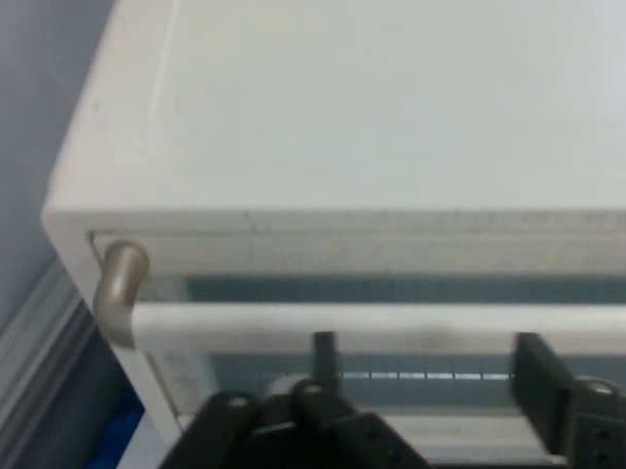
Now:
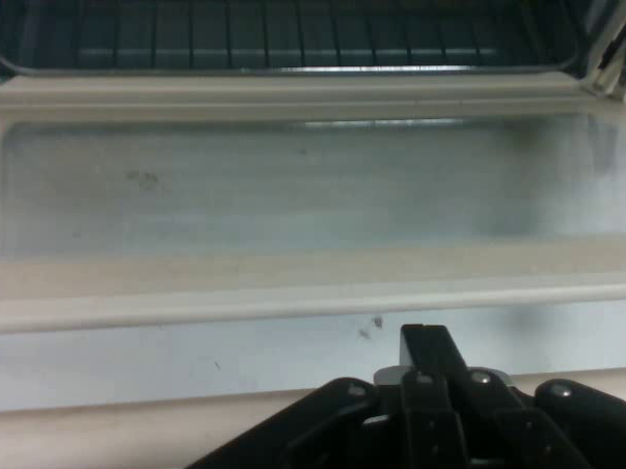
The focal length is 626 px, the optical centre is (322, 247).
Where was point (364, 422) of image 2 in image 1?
moved
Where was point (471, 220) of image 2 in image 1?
out of view
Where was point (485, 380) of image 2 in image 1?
on the gripper
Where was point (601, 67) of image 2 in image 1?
out of view
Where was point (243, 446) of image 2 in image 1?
on the gripper
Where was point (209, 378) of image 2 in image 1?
out of view
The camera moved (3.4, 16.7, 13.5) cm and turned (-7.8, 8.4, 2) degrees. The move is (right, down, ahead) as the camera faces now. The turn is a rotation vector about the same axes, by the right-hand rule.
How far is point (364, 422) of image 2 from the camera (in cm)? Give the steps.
In image 1: it moved, so can't triangulate
Estimated depth ~ 13.0 cm
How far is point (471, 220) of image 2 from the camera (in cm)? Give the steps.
In image 1: out of view, so can't triangulate
Estimated depth ~ 41.5 cm
